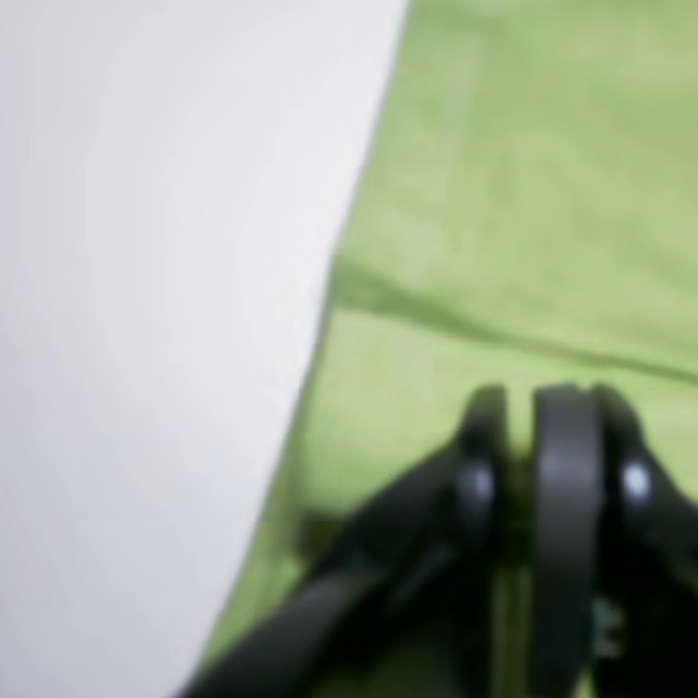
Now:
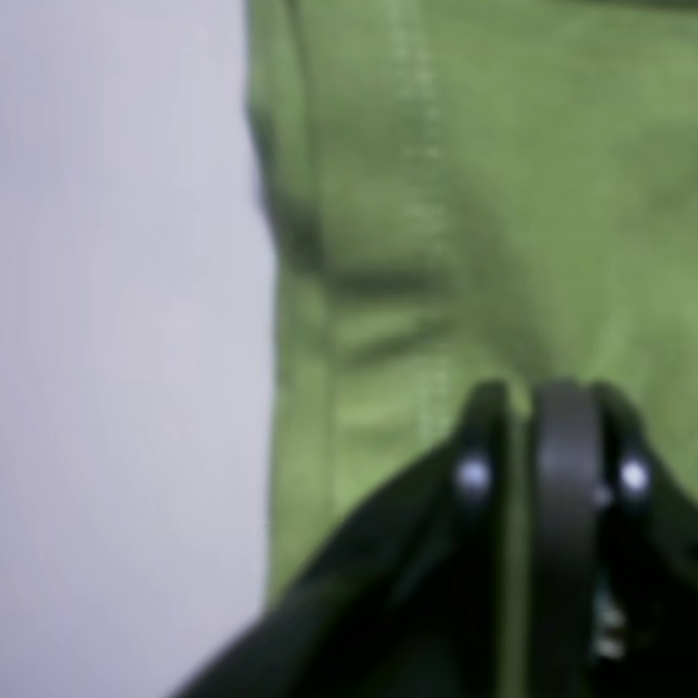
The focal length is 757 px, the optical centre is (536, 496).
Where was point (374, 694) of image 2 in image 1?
on the gripper
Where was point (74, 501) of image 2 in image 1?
out of view
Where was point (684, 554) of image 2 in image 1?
on the gripper
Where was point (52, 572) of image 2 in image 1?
out of view
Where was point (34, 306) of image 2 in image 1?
out of view
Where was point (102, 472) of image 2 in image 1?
out of view
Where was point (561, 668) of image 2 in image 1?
on the gripper
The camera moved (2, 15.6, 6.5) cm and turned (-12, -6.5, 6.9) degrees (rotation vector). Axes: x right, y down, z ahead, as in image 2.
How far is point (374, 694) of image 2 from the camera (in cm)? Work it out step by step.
In image 1: it moves with the camera, so can't triangulate
Depth ≈ 8.2 cm
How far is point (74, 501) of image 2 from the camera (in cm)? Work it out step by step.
In image 1: out of view, so can't triangulate
Depth ≈ 11.0 cm
